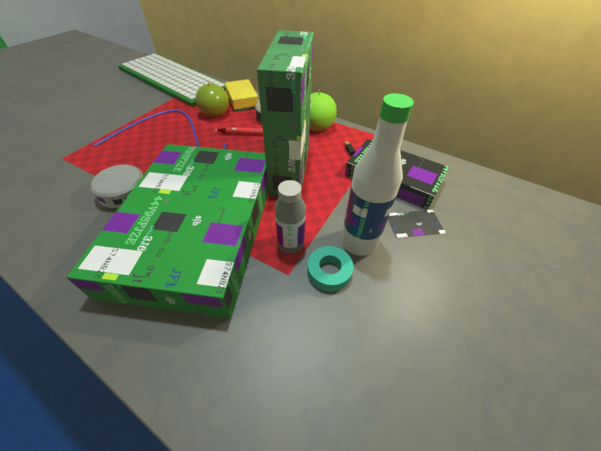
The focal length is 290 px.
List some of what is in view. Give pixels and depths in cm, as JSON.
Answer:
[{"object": "marker", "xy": [241, 131], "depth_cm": 64.9}, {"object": "box", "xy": [286, 106], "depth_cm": 39.6}, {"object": "card", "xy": [415, 223], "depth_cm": 49.1}]

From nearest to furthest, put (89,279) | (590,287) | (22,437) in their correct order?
(89,279), (590,287), (22,437)

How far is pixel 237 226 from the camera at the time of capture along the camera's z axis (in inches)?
15.95

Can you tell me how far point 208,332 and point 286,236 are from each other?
0.532 ft

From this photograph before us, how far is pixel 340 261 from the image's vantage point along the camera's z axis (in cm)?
41.7

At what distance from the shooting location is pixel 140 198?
1.438ft

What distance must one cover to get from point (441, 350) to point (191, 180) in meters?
0.432

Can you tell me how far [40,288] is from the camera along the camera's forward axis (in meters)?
0.404

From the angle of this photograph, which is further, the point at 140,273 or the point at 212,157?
the point at 212,157

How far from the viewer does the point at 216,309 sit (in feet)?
1.188

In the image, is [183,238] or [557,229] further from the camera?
[557,229]

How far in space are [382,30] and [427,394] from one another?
0.901 metres

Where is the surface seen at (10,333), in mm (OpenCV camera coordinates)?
(-1152, 428, 1145)

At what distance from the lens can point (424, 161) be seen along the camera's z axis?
0.549 meters

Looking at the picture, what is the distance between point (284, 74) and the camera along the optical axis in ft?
1.195

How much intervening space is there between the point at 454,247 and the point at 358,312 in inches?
7.83

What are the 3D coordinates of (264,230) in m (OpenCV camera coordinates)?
(-0.060, 0.008, 0.477)

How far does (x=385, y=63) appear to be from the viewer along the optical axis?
2.866ft
